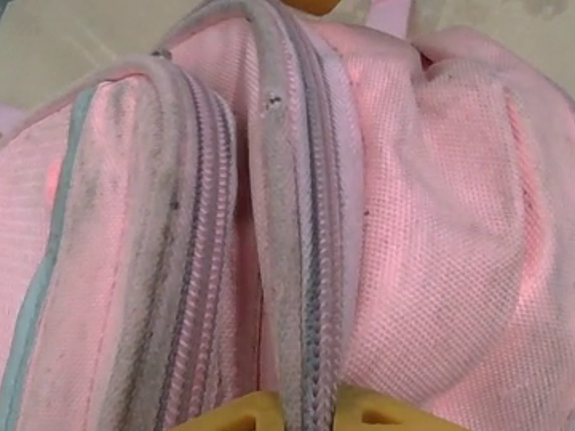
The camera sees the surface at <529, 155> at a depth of 116 mm.
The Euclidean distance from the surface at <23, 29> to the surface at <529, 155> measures 552 mm.
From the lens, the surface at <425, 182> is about 108 mm away.
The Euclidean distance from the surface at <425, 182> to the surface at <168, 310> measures 50 mm.
